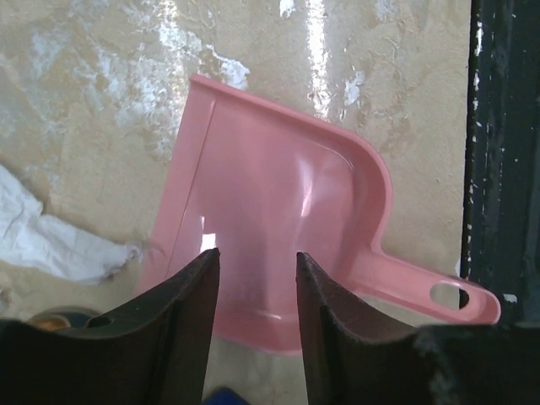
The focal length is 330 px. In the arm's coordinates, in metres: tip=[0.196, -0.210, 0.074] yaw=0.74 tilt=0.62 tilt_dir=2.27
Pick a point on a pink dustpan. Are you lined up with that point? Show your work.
Pink dustpan: pixel (268, 183)
Spot straight below the gripper: (258, 223)
Error right in the picture ≈ 0.007 m
Error up in the picture ≈ 0.025 m
Picture right, in the arm's axes = (cos(yaw), sin(yaw)) = (cos(0.74), sin(0.74)) = (0.738, 0.674)
Picture up, in the arm's axes = (-sin(yaw), cos(yaw)) = (-0.674, 0.738)
Move = error right × picture right + error up × picture up = 0.007 × (0.738, 0.674) + 0.025 × (-0.674, 0.738) = (-0.012, 0.023) m
Target = tip + move = (0.196, -0.210) + (-0.012, 0.023) = (0.184, -0.187) m
Distance to move = √((-0.012)² + 0.023²) = 0.026 m
Lined up (within 0.02 m)? 0.026 ≥ 0.02, so no
